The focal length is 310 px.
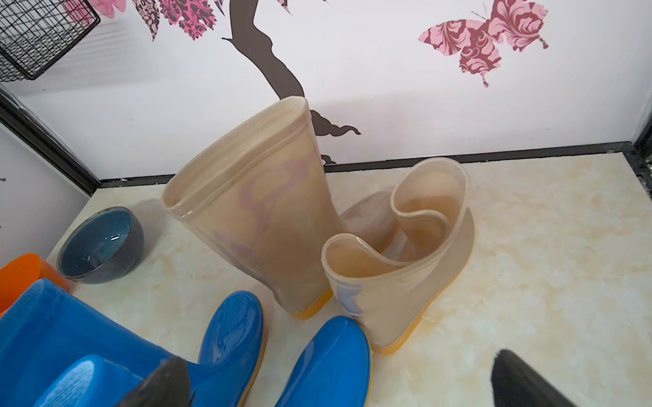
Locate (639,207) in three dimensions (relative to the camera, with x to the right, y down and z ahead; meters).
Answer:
(0.460, 0.005, 0.438)

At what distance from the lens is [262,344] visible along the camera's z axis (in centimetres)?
46.8

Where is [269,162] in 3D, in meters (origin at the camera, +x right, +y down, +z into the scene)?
(-0.056, -0.039, 0.317)

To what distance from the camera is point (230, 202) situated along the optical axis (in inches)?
12.06

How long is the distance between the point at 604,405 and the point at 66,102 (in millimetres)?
991

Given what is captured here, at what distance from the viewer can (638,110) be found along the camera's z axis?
49.4cm

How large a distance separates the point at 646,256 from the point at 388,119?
421mm

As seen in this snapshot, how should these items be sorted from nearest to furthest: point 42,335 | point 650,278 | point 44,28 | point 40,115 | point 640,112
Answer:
point 42,335, point 650,278, point 640,112, point 44,28, point 40,115

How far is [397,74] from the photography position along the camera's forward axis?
1.719 ft

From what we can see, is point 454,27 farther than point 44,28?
No

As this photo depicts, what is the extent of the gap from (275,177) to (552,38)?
45.8 centimetres

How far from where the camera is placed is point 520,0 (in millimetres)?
419

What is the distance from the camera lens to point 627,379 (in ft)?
1.10

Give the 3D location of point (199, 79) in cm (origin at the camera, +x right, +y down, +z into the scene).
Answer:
(-23.2, -21.5, 58.8)

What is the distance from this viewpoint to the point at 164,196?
0.957 feet

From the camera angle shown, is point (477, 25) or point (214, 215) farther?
point (477, 25)

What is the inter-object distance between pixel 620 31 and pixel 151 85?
781 mm

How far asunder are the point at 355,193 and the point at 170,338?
37.8cm

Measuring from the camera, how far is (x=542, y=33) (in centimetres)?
44.4

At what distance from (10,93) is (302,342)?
764mm

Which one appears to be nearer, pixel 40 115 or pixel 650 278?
pixel 650 278

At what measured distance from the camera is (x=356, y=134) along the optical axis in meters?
0.62

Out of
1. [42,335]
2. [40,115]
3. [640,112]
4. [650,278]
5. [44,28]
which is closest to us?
[42,335]
